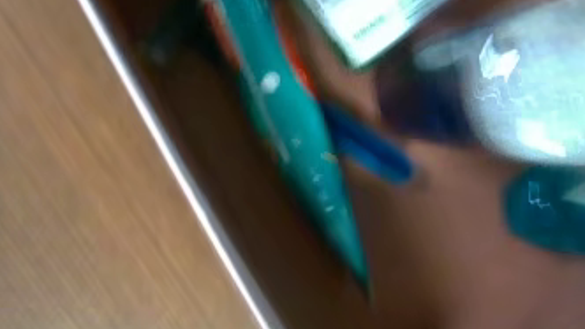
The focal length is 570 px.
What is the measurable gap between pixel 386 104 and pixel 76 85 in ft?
0.407

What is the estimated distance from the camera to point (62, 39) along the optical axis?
0.733 feet

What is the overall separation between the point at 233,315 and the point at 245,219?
0.042 m

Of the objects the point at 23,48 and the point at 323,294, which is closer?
the point at 23,48

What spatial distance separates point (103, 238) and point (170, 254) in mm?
27

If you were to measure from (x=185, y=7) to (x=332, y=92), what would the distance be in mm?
67

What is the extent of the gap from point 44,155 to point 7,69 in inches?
1.38

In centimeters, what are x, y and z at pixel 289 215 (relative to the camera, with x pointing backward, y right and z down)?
(-24.1, -0.1, 2.2)

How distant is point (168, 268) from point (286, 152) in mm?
69

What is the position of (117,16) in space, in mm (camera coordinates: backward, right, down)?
(-223, -67, -57)

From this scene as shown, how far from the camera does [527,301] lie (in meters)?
0.262

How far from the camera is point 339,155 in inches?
9.50

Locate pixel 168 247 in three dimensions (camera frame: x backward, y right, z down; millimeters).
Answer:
(-236, -51, 34)

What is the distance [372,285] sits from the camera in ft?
0.818

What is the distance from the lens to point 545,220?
22.9 cm

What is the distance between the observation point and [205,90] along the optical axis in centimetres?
23.1

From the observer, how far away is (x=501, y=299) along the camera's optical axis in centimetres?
26.0

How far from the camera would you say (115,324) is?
236mm

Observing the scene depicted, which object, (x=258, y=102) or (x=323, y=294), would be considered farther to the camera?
(x=323, y=294)

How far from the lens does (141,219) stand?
0.767 feet

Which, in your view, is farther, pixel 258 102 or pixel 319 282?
pixel 319 282
